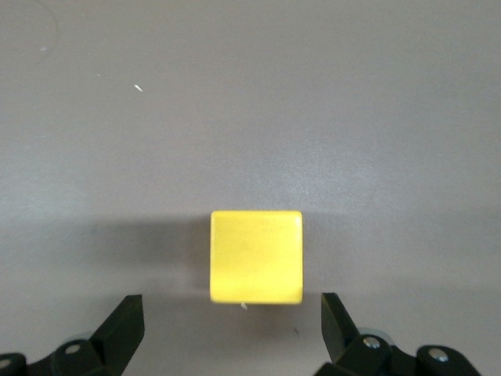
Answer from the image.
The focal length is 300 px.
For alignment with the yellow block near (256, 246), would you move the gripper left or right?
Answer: In this image, the yellow block near (256, 246) sits on the gripper's right.
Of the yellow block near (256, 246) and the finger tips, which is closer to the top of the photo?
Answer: The yellow block near (256, 246) is closer to the top edge than the finger tips.
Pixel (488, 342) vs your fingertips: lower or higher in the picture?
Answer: Pixel (488, 342) is lower in the picture.
